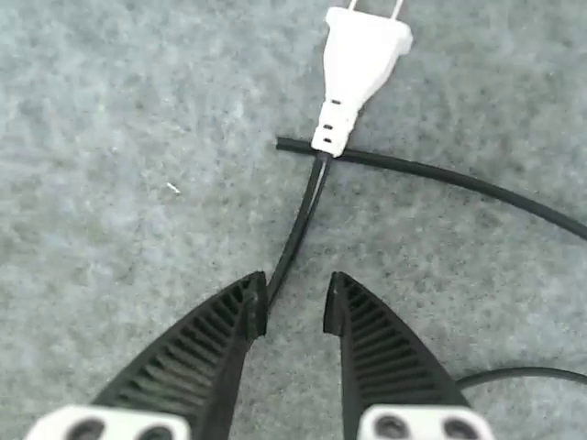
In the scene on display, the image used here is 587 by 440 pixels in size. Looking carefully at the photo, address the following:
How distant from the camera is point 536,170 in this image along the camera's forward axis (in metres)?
0.14

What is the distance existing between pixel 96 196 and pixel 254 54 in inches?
2.60

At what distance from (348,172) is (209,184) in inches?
1.76

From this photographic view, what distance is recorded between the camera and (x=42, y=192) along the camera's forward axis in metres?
0.13

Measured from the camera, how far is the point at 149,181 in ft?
0.43

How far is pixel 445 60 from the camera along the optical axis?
0.13m

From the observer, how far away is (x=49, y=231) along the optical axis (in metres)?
0.13

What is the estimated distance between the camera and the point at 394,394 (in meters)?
0.08

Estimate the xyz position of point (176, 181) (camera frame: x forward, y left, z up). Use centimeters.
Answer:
(13.1, 3.5, 1.1)

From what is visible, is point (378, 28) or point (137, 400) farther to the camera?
point (378, 28)

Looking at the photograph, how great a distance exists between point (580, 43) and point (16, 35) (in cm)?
17.3

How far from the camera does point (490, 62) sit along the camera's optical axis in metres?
0.13

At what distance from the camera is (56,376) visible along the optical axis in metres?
0.14

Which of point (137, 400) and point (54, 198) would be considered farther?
point (54, 198)

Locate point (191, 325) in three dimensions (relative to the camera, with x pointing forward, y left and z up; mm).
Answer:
(101, 24, -27)

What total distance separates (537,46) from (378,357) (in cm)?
11.0

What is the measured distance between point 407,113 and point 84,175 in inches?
4.04

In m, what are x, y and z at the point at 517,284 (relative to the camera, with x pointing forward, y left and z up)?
(0.144, -0.078, -0.024)

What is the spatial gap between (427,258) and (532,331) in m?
0.05

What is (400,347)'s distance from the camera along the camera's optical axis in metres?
0.10

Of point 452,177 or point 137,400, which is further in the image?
point 452,177
